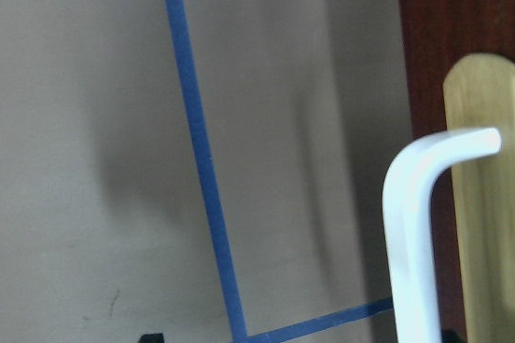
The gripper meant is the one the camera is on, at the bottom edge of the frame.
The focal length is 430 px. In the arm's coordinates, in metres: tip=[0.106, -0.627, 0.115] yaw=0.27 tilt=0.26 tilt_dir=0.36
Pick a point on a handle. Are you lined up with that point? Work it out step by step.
Handle: pixel (413, 172)
Where the gripper would land: (233, 261)
Offset right in the image ≈ 0.031 m
Offset up in the image ≈ 0.063 m
Image right, in the arm's axes = (cos(yaw), sin(yaw)) = (cos(0.27), sin(0.27)) = (0.964, 0.267)
Image up, in the arm's axes = (-sin(yaw), cos(yaw)) = (-0.267, 0.964)
Move = offset right × image right + offset up × image up = 0.031 × (0.964, 0.267) + 0.063 × (-0.267, 0.964) = (0.013, 0.069) m
Goal = tip + move = (0.106, -0.627) + (0.013, 0.069) = (0.119, -0.558) m
Distance to move = √(0.013² + 0.069²) = 0.070 m
Lined up (within 0.02 m)? 0.070 ≥ 0.02, so no
